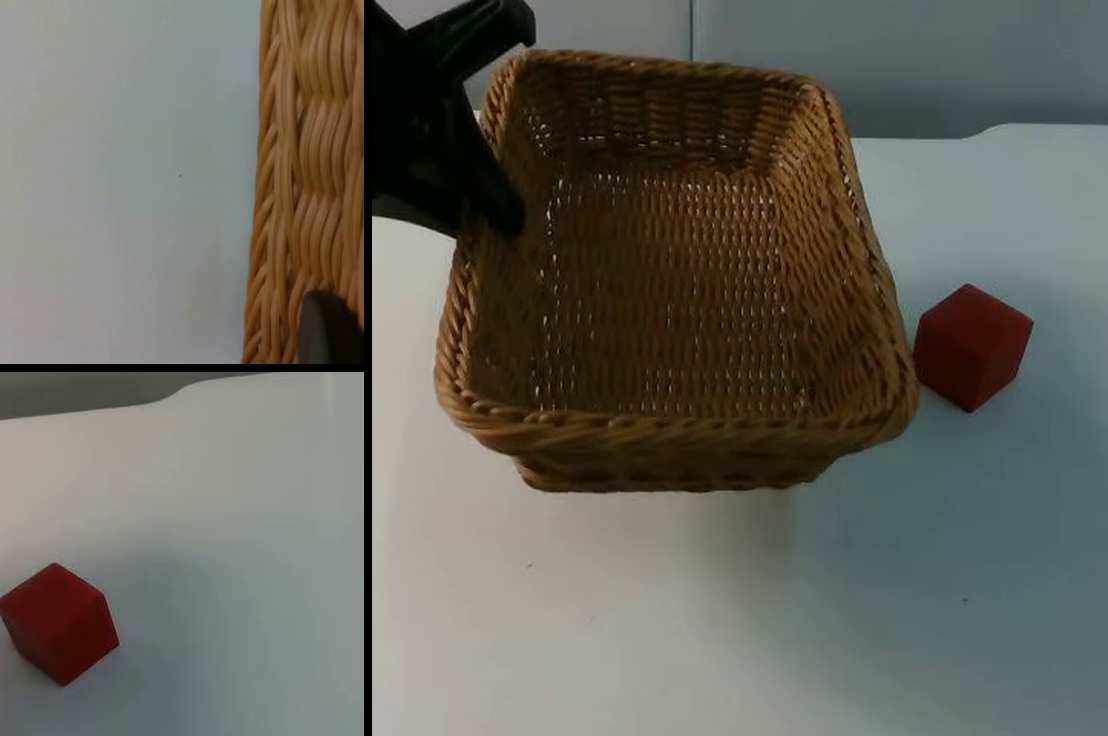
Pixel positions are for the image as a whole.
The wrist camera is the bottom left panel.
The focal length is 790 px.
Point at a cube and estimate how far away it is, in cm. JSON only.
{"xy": [56, 622], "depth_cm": 48.7}
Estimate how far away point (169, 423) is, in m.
0.71
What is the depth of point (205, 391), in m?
0.74
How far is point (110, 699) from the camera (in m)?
0.51
